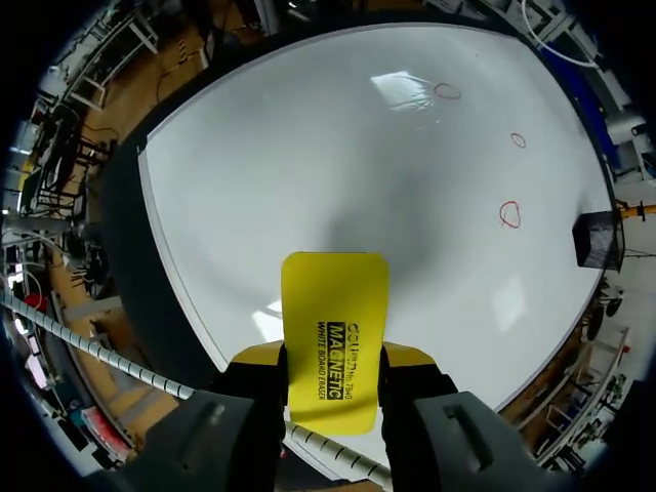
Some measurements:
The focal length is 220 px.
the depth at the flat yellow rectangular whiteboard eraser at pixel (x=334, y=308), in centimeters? 8.8 cm
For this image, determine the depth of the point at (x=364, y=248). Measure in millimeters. 181 mm
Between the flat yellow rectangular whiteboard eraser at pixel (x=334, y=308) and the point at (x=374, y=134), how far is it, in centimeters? 16.5 cm
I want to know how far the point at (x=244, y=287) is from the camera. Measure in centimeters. 18.2 cm
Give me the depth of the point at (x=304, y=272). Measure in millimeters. 88 mm
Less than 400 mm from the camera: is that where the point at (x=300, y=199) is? yes
